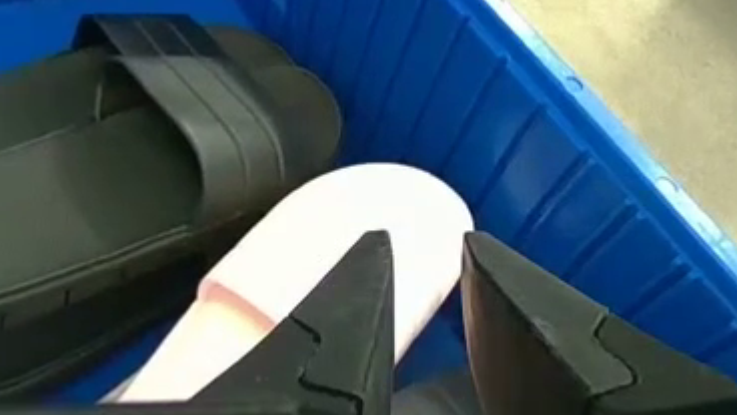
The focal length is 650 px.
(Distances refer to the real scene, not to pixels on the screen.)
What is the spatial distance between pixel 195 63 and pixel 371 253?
0.297 m

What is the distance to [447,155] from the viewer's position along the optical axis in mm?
361

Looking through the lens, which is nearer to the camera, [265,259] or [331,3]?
[265,259]

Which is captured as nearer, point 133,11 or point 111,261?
point 111,261

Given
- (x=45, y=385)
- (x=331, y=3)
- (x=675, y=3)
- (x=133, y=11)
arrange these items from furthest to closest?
(x=675, y=3) > (x=133, y=11) > (x=331, y=3) > (x=45, y=385)

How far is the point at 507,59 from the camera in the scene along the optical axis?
30.3cm

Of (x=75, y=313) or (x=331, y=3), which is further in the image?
(x=331, y=3)

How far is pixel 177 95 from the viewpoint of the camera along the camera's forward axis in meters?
0.331

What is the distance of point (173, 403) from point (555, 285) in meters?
0.060

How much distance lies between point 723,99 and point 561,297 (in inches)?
95.79

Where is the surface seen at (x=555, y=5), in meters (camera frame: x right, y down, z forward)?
(0.667, -0.720, 2.257)

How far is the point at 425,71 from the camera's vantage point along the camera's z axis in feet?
1.175

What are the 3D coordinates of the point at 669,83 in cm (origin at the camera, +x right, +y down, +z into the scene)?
(102.0, -42.0, 215.6)

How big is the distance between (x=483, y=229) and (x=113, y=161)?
0.196 meters

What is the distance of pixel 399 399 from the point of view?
29.6 centimetres

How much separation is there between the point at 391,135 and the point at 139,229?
16.3cm

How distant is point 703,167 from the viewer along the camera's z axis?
76.86 inches

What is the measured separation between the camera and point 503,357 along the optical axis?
88mm

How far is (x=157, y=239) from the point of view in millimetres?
308

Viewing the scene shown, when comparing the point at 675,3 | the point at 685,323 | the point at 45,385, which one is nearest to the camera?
the point at 685,323

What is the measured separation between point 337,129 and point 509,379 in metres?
0.323

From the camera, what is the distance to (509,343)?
84 mm

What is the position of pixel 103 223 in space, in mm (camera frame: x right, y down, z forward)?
(-122, 7, 305)
